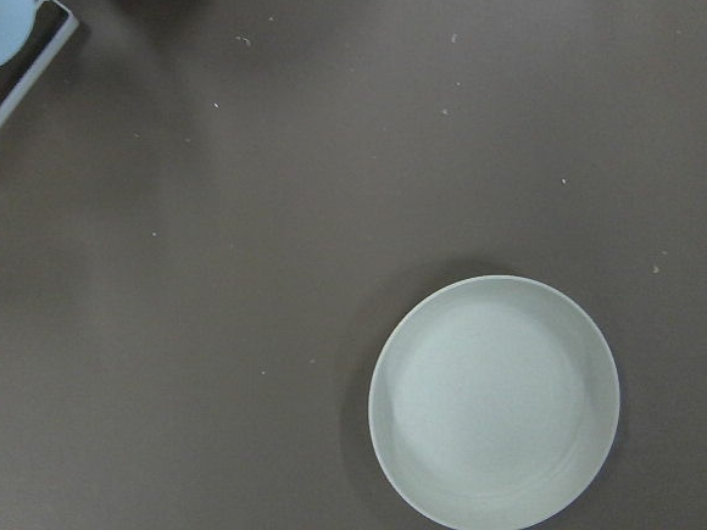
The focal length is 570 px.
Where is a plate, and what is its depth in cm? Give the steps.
Position in the image: (495, 401)
Edge pixels: (368, 402), (619, 402)
Apparent size = 619 - 368 = 251 px
Physical size ≈ 18.8 cm
Depth = focal length · physical size / apparent size = 570 · 18.8 / 251 = 42.7 cm
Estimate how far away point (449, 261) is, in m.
0.438
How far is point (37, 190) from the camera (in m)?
0.429
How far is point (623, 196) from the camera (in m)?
0.442
